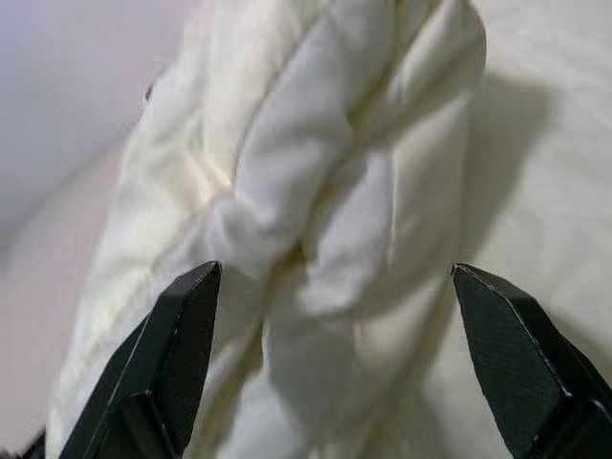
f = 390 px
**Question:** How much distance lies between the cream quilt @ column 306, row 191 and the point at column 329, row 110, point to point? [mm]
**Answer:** approx. 23 mm

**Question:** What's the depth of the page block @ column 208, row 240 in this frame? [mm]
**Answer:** not in the image

